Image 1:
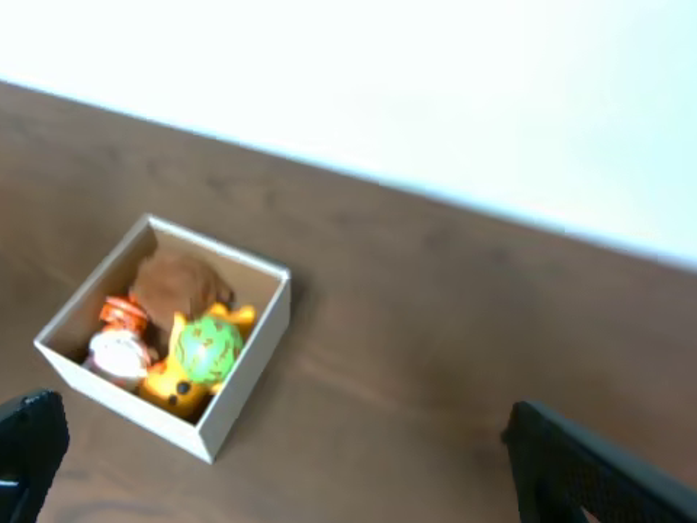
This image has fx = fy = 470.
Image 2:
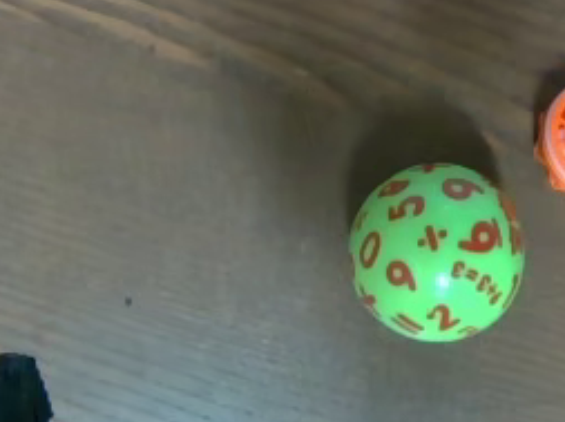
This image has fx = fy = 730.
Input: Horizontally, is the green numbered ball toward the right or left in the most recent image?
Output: right
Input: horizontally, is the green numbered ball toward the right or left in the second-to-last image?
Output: left
